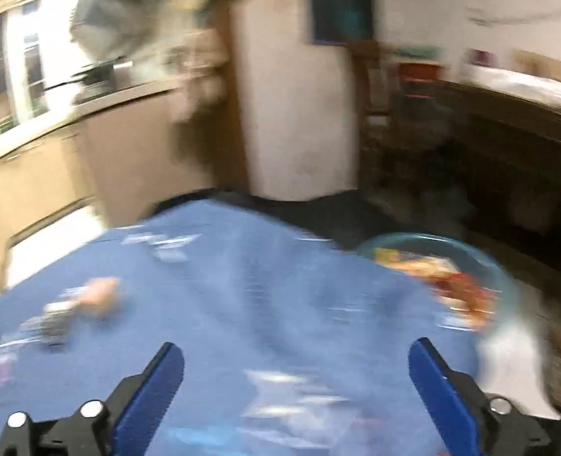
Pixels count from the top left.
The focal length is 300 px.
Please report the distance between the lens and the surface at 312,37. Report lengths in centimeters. Roughly 115.7 cm.
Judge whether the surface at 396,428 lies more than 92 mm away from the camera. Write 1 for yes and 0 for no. 1
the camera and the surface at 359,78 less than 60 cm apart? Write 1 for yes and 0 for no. 0
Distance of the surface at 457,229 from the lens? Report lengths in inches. About 53.2 in.
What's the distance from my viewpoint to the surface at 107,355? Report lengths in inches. About 10.4 in from the camera.
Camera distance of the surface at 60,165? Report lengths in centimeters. Estimated at 197.1 cm.
